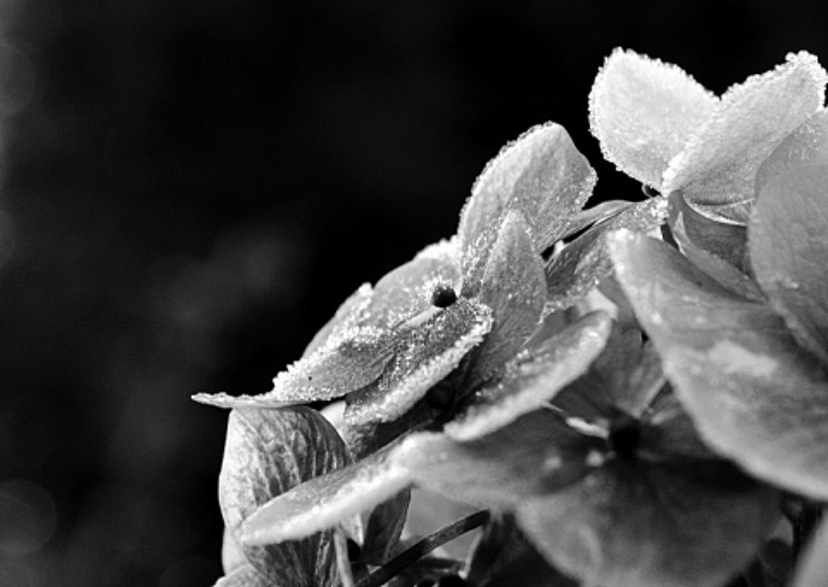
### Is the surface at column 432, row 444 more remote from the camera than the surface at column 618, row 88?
No.

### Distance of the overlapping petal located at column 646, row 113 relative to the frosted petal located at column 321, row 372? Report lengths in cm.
4.0

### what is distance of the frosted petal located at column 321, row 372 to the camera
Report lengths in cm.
16.0

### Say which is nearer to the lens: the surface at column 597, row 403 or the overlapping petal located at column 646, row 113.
surface at column 597, row 403

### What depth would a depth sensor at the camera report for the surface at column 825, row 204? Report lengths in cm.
14.3

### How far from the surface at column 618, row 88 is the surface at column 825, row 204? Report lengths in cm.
3.7

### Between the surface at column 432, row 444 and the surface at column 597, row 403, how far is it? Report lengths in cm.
1.6

